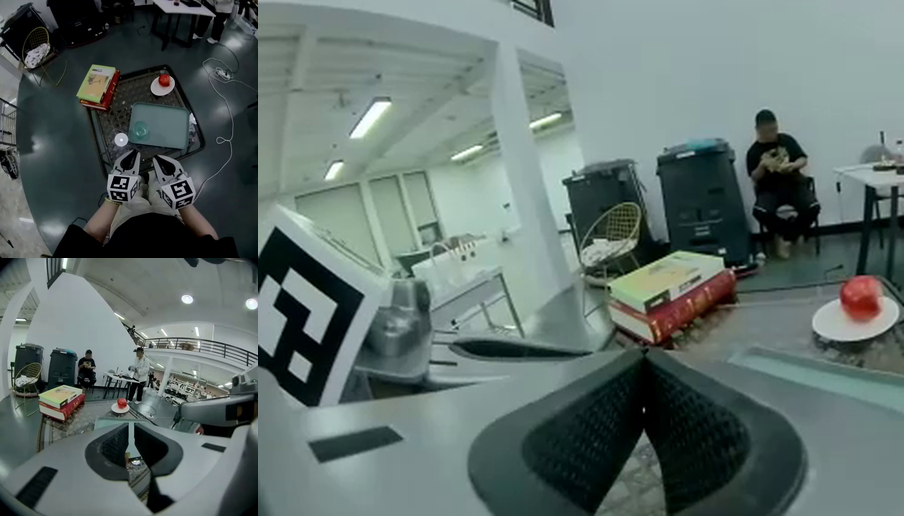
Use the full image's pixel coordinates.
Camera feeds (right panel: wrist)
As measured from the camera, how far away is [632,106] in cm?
245.8

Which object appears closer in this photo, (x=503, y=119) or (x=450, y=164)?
(x=503, y=119)

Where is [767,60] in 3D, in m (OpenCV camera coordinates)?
(1.562, -1.699, 1.649)

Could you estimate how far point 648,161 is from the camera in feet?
8.435

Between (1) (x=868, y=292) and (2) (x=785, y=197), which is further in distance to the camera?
(2) (x=785, y=197)

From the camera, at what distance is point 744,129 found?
6.522 feet

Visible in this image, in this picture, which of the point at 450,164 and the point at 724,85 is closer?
the point at 724,85

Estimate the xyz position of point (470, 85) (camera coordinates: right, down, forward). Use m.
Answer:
(-1.407, -1.994, 2.903)

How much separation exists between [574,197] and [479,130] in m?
3.196

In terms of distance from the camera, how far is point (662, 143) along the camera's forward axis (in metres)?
2.440

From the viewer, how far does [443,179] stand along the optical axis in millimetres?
5449

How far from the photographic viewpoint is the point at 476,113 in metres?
3.976

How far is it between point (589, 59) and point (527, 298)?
2.630 metres

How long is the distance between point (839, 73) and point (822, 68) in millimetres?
158

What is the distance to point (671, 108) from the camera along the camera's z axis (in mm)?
2269

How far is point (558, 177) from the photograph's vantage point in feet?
14.331

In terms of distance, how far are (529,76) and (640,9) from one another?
1.693m

